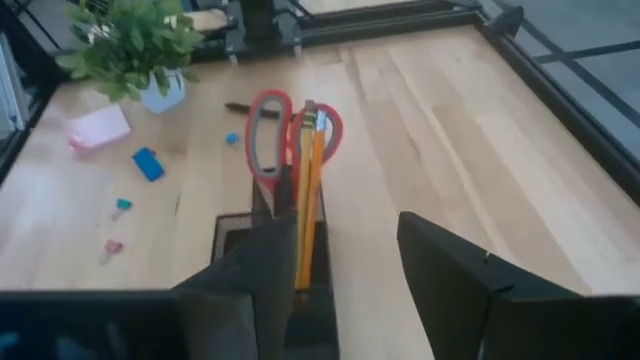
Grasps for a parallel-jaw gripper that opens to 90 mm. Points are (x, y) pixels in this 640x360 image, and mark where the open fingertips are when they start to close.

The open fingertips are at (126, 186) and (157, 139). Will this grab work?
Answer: No

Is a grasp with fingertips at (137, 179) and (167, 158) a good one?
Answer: Yes

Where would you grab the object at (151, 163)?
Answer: [[133, 175], [164, 155]]

